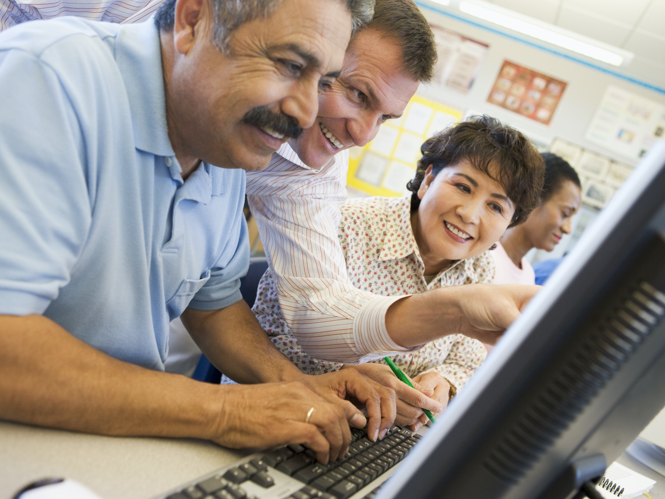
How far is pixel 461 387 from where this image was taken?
4.22 feet

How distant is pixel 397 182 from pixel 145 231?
3639 mm

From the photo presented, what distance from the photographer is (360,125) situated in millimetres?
1115

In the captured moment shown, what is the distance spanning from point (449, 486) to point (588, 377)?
130mm

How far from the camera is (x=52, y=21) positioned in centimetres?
65

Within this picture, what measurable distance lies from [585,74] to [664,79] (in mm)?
532

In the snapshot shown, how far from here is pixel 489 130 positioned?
148 cm

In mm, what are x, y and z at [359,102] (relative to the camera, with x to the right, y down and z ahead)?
(55, -301, 1108)

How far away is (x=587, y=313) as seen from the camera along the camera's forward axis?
0.36 meters

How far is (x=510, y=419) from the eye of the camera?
15.1 inches

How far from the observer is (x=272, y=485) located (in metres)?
0.54

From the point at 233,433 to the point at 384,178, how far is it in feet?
12.2

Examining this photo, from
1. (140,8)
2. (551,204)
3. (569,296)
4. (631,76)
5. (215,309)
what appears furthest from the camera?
(631,76)

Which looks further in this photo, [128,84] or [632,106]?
[632,106]

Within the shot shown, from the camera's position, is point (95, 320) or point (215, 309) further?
point (215, 309)

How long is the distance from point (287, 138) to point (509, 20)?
3513mm

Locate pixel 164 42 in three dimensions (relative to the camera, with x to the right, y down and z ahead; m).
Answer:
(-0.24, -0.29, 0.76)

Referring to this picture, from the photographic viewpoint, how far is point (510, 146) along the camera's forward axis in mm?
1426

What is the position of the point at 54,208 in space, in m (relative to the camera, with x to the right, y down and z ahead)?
(-0.29, -0.04, 0.58)

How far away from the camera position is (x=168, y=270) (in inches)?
32.5

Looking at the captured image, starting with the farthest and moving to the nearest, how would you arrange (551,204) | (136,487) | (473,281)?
(551,204) > (473,281) > (136,487)

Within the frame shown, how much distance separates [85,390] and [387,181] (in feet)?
12.5
